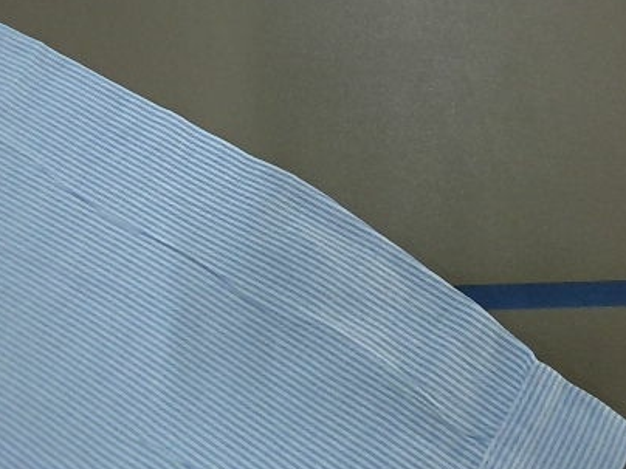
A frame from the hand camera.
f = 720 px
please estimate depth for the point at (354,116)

0.305 metres

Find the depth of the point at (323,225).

0.293 metres

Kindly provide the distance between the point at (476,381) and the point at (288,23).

0.176 metres

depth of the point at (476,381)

0.263 metres

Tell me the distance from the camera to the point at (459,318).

0.270 metres

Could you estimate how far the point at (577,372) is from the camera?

0.262 metres

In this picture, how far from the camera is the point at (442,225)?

0.286 metres

